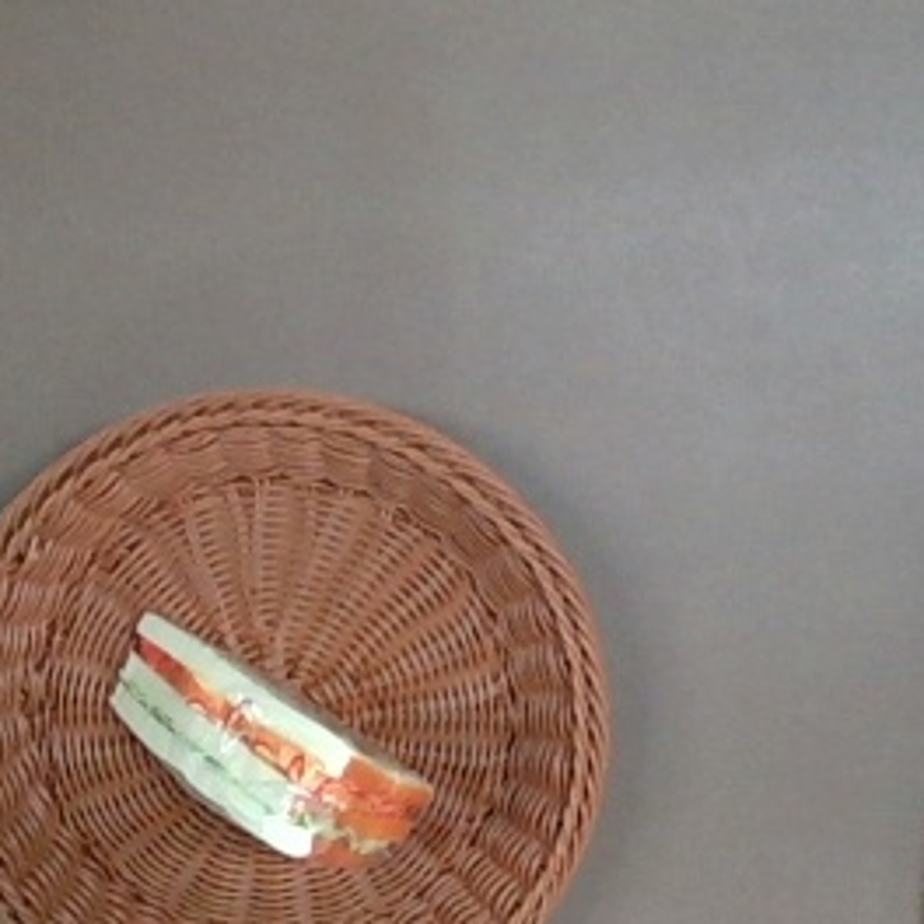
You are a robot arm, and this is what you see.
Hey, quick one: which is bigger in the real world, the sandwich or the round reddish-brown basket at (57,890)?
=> The round reddish-brown basket
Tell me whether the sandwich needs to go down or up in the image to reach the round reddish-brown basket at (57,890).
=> Down
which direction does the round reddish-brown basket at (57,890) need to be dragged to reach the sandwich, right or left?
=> Right
